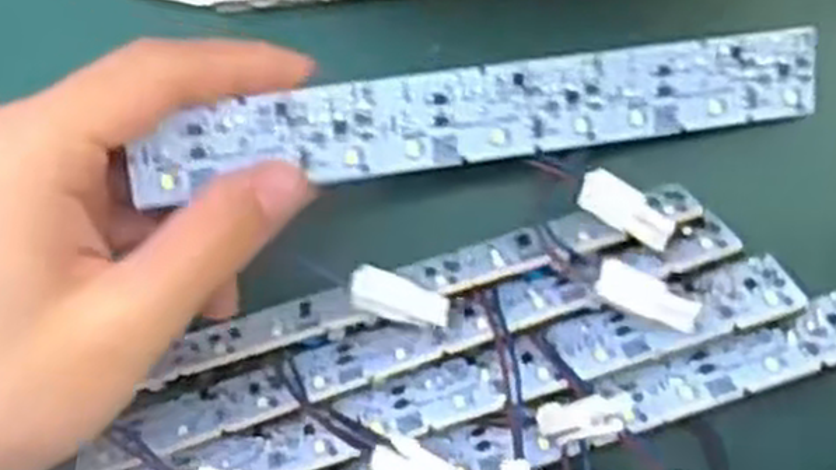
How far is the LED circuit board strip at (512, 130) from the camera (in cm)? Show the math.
Edge pixels: (126, 164), (816, 69)
True span ≈ 18.4 cm
Apparent span = √((816 - 126)² + (164 - 69)²) = 697 px
Focal length ≈ 1110 px
Depth = focal length · true span / apparent span = 1110 · 18.4 / 697 = 29.3 cm
